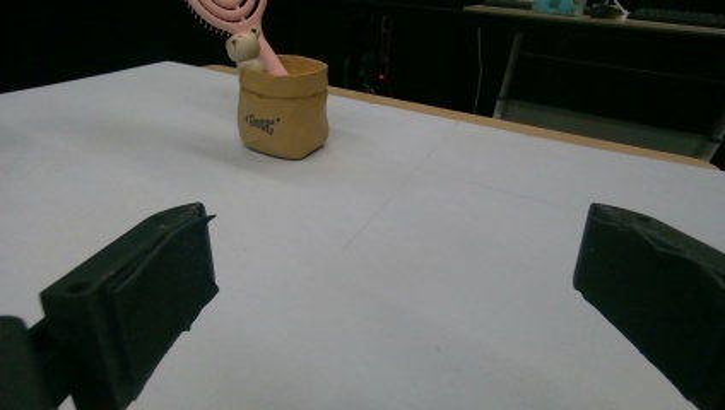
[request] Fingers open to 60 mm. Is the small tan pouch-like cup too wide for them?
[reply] yep
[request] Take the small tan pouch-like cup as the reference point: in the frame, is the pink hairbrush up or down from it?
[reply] up
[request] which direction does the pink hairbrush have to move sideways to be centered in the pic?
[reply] right
